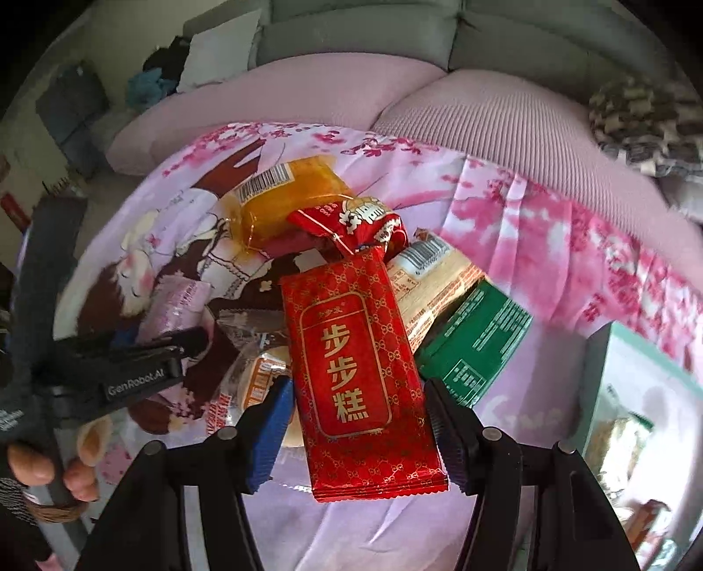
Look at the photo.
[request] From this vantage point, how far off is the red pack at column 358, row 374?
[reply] 10.3 centimeters, roughly.
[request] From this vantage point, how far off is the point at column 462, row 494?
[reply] 12.2 centimeters, roughly.
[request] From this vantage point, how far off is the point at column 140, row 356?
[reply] 9.9 centimeters, roughly.
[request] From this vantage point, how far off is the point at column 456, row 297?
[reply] 14.8 centimeters, roughly.
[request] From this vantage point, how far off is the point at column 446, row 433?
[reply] 7.7 centimeters, roughly.
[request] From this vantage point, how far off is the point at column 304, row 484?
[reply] 13.5 centimeters, roughly.
